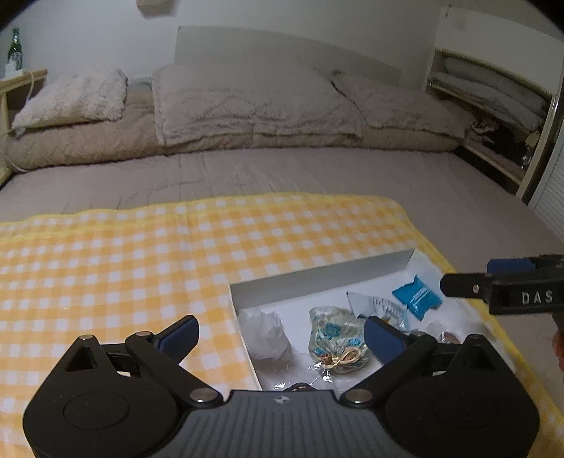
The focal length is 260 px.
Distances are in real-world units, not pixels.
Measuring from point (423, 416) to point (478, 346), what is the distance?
0.05 meters

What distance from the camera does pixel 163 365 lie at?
0.07 meters

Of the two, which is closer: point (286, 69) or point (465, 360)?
point (465, 360)

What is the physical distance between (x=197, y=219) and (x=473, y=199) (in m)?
0.92

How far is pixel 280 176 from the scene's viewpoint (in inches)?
24.62

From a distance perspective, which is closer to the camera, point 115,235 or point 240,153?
point 115,235

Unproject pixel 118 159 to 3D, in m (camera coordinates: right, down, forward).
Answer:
(-0.460, -0.275, 0.600)

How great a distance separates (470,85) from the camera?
90.2cm

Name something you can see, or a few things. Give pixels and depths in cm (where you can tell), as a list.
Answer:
- yellow checked cloth (141, 254): 37.3 cm
- shallow white box (317, 278): 35.1 cm
- white printed packet (377, 305): 33.5 cm
- blue packet (416, 298): 36.4 cm
- floral drawstring pouch (337, 338): 27.0 cm
- open wardrobe (494, 106)

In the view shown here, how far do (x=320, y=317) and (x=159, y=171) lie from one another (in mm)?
536

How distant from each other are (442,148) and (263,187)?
107.8 centimetres

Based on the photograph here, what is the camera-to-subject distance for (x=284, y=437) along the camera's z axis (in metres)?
0.05

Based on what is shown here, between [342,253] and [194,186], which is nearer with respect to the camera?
[342,253]

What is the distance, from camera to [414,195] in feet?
2.25

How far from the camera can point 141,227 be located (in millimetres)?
416

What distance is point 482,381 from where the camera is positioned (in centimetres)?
5.3

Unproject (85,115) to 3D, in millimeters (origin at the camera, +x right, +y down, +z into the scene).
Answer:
(-573, -416, 519)

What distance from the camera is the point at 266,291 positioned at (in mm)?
325
